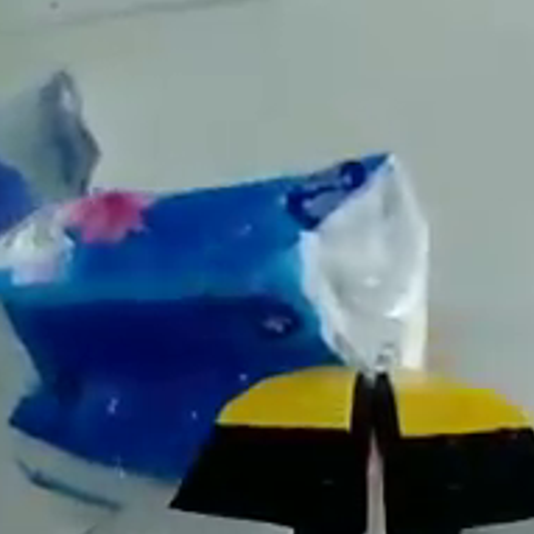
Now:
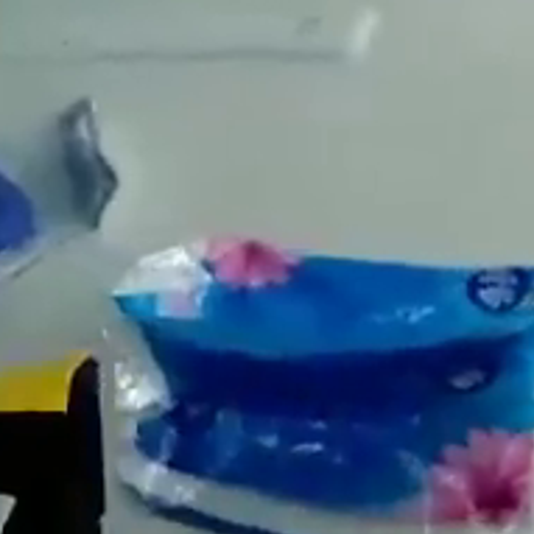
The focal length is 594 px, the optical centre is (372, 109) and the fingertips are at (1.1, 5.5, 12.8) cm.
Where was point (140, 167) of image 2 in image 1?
[122, 133]
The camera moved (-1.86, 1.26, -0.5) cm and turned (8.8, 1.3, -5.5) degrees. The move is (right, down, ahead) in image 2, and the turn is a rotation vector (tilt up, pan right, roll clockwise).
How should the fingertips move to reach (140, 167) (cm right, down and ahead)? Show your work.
Same point in image 1: (122, 133)
Lens distortion: too large to triangulate
Depth ≈ 28.6 cm
Right of the camera ≈ -11.8 cm
Down from the camera ≈ 2.9 cm
From the fingertips = (right, down, depth) - fingertips = (-11.8, 2.9, 28.6) - (1.1, 5.5, 12.8) = (-12.9, -2.6, 15.8) cm
Between the fingers? no
